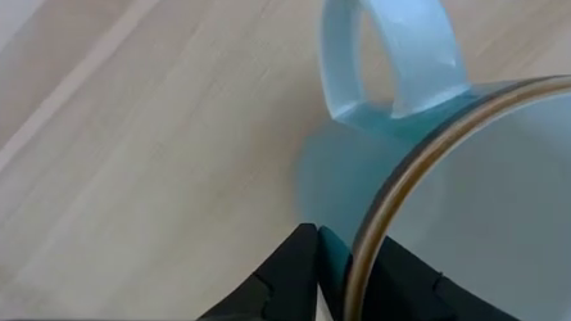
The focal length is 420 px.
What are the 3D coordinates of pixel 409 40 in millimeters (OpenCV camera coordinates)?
(29, -28, 98)

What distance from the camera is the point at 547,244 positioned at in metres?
0.11

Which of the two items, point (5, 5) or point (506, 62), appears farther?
point (506, 62)

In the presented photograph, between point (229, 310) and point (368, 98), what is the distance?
0.538 ft

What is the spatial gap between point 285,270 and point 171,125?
0.14 meters

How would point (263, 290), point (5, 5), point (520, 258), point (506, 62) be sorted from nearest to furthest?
point (263, 290) → point (520, 258) → point (5, 5) → point (506, 62)

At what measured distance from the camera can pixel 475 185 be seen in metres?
0.11

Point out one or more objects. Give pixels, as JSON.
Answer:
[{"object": "handle", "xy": [386, 40]}]

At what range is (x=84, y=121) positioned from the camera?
0.19 m

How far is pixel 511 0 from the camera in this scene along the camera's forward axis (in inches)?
8.30

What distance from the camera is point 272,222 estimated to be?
0.680 feet

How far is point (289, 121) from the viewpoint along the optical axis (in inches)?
8.02

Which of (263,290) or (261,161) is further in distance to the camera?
(261,161)

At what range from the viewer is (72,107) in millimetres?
192

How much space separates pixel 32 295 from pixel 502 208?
20.3 centimetres

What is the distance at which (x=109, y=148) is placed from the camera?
19.5 centimetres

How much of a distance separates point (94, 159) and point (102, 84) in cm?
3.5

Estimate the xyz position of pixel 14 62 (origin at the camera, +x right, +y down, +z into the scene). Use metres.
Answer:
(-0.121, -0.044, 0.188)
